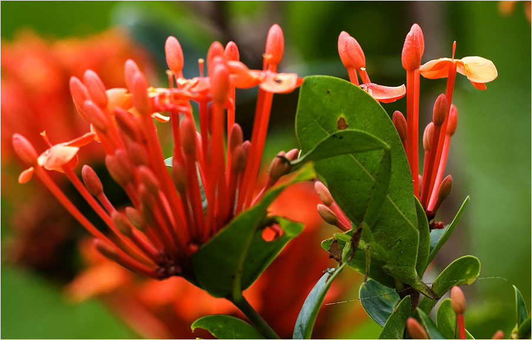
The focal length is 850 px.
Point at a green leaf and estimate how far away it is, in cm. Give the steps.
Location: (363, 170)
Endpoints: (318, 76), (424, 294)
Span in the image = √((424 − 318)² + (294 − 76)²) = 242 px
Real span ≈ 4.7 cm
Distance = focal length × real span ÷ span in the image = 850 × 4.7 ÷ 242 = 16.5 cm
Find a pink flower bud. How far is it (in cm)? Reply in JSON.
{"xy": [413, 48], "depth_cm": 17.3}
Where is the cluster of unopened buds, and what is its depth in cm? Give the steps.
Location: (191, 159)
Endpoints: (81, 223), (283, 48)
Span in the image = √((283 − 81)² + (223 − 48)²) = 267 px
Real span ≈ 5.3 cm
Distance = focal length × real span ÷ span in the image = 850 × 5.3 ÷ 267 = 16.9 cm
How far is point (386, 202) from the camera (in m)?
0.165
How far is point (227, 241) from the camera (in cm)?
15.9
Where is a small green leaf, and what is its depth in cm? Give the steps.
Location: (244, 247)
Endpoints: (204, 288), (312, 172)
Span in the image = √((312 − 204)² + (288 − 172)²) = 158 px
Real span ≈ 3.1 cm
Distance = focal length × real span ÷ span in the image = 850 × 3.1 ÷ 158 = 16.7 cm
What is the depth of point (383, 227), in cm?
16.8
